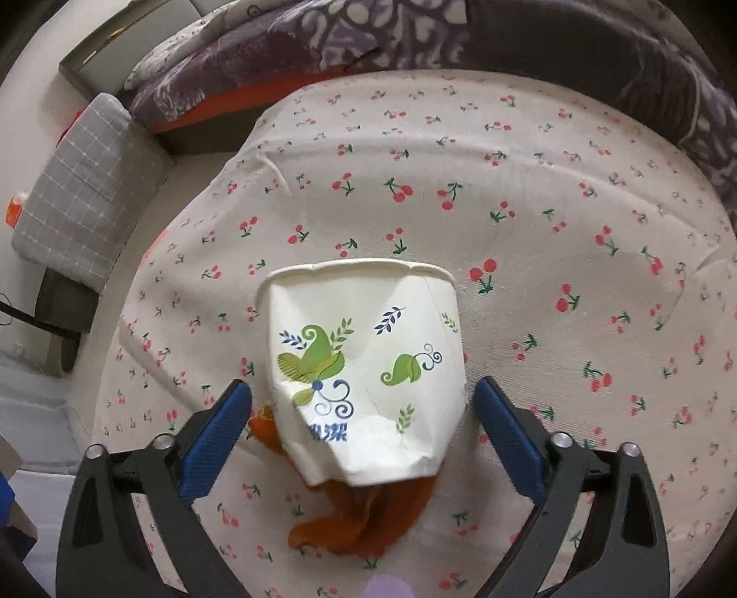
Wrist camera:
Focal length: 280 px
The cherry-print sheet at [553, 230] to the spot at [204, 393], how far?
About 216 mm.
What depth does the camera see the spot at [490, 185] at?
About 133 mm.
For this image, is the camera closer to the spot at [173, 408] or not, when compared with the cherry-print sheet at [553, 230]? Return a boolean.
False
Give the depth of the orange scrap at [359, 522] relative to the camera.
About 97 mm.
